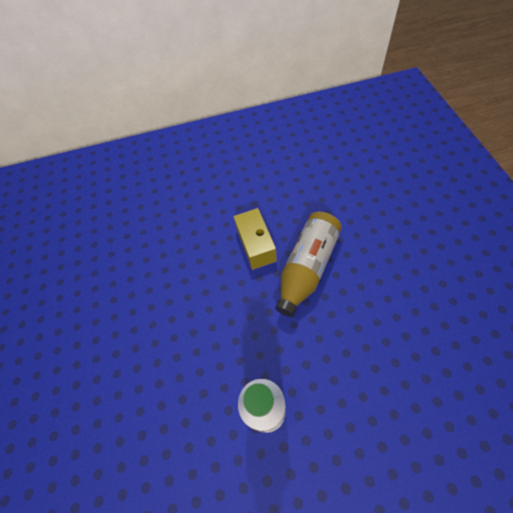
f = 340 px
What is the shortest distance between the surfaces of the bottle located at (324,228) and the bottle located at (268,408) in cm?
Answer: Around 10.4 cm
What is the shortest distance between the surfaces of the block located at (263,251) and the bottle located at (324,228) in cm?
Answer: Around 2.3 cm
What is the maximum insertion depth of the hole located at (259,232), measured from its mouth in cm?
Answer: Around 1.6 cm
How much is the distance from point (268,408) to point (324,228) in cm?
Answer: Around 28.8 cm
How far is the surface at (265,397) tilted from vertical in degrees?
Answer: Around 90°
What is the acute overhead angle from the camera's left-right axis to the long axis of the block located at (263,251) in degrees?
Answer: Around 71°
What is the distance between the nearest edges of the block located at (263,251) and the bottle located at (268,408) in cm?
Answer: Around 18.8 cm
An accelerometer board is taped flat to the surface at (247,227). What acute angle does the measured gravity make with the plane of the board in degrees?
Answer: Around 90°
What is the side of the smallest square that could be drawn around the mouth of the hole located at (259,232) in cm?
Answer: Around 1.4 cm
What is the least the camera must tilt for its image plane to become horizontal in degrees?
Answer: Around 29°
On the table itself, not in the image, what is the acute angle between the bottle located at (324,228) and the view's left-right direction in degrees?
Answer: Around 64°
